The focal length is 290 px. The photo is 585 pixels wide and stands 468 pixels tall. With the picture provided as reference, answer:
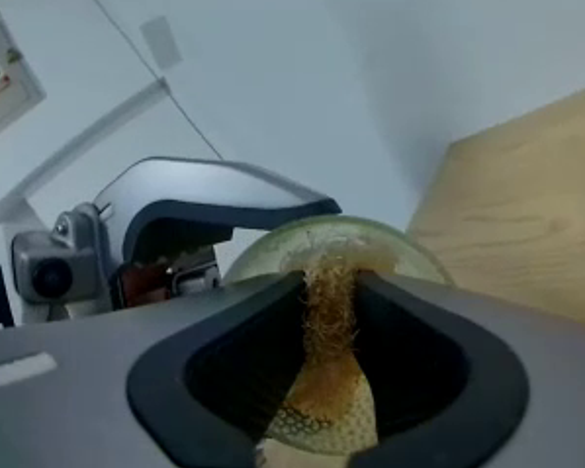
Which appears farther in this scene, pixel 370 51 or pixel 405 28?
pixel 370 51

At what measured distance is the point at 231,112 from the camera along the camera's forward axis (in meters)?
1.05

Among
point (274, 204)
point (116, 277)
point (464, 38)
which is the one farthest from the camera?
point (464, 38)

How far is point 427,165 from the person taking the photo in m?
0.64

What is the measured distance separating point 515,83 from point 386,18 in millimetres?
255

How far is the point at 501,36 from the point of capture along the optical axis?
30.9 centimetres

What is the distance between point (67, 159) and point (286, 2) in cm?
94.1

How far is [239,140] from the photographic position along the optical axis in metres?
1.18

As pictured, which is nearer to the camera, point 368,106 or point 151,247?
point 151,247

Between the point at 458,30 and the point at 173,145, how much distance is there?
1008mm

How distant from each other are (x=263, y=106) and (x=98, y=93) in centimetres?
63.7

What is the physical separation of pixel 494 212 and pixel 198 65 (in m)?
1.04

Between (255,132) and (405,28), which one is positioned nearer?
(405,28)

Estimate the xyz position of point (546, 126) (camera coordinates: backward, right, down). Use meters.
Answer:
(-0.336, 0.389, -0.136)

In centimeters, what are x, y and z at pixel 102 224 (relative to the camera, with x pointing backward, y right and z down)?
(-13.1, -8.7, 0.0)

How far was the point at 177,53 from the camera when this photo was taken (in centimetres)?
97.5

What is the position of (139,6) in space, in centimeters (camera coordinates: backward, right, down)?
(-83.7, -61.4, -78.9)

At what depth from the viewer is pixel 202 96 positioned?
1.09 m

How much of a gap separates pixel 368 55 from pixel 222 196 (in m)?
0.53

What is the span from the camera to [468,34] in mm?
340

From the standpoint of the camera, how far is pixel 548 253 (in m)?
0.26

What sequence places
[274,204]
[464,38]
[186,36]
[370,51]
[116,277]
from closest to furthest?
1. [274,204]
2. [116,277]
3. [464,38]
4. [370,51]
5. [186,36]

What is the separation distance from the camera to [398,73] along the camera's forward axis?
484 mm
